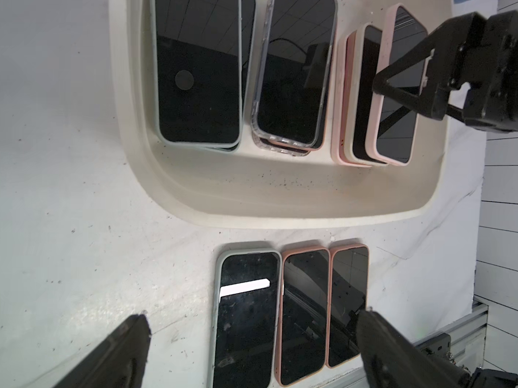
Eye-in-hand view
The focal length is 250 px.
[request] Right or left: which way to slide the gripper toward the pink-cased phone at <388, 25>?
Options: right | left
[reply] right
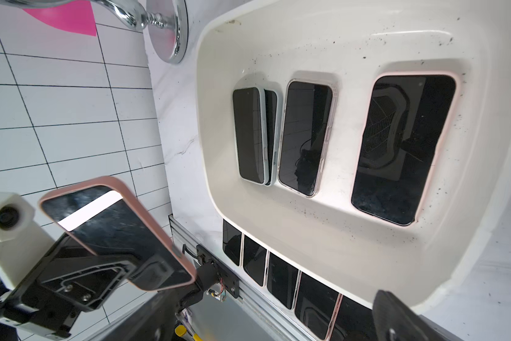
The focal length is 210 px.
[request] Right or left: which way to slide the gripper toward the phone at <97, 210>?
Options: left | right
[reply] left
